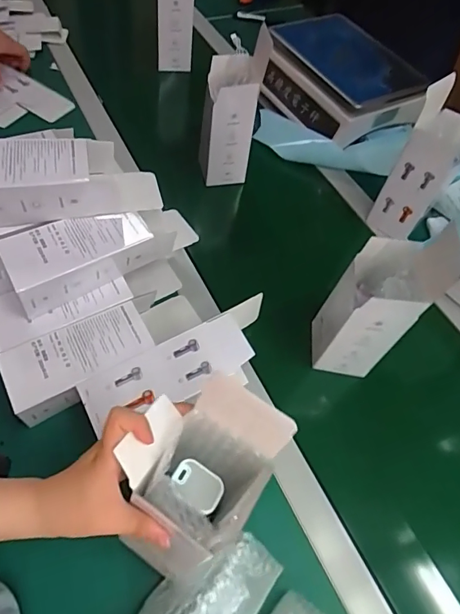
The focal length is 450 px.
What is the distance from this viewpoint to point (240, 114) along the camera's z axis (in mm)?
637

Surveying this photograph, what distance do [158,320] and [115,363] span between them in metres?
0.149

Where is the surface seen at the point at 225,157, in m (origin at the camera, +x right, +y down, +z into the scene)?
(-0.008, -0.241, 0.698)

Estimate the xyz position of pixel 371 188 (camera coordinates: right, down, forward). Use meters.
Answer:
(0.258, -0.217, 0.809)

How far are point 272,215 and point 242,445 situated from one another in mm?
643

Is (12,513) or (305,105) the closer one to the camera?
(12,513)

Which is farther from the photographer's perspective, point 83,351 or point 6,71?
point 6,71

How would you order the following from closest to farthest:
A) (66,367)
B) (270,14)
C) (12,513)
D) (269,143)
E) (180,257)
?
1. (12,513)
2. (66,367)
3. (180,257)
4. (269,143)
5. (270,14)

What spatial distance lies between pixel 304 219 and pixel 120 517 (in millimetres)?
701

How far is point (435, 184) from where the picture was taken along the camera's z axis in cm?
64.0

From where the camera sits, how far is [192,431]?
0.384 meters

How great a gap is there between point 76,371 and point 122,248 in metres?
0.145

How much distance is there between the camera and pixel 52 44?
2.940 feet

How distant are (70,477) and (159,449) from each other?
0.241ft

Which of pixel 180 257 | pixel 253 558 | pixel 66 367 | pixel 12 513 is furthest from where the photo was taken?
pixel 180 257

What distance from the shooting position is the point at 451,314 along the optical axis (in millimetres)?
694

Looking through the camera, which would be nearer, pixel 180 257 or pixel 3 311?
pixel 3 311

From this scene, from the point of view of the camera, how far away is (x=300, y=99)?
811 millimetres

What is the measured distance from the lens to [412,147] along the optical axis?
60.8 cm

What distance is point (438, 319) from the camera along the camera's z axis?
718 millimetres

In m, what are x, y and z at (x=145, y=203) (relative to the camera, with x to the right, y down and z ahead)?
(-0.104, -0.127, 0.534)

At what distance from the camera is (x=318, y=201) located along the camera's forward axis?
0.883 meters

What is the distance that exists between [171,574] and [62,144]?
0.449 metres
